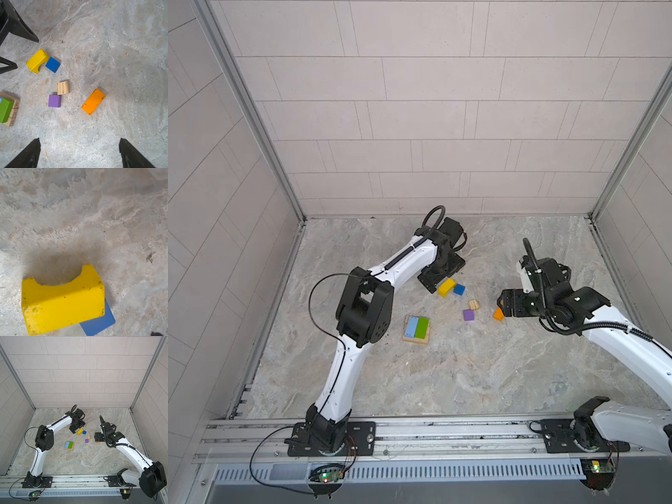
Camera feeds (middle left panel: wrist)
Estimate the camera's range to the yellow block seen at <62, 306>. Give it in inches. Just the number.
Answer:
4.8
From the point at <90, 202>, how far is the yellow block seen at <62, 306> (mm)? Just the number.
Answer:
73
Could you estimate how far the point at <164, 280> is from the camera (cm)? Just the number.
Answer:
18.6
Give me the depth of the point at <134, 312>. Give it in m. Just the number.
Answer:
0.192
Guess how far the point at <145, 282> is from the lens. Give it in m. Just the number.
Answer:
0.179
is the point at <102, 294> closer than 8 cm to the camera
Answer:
No.
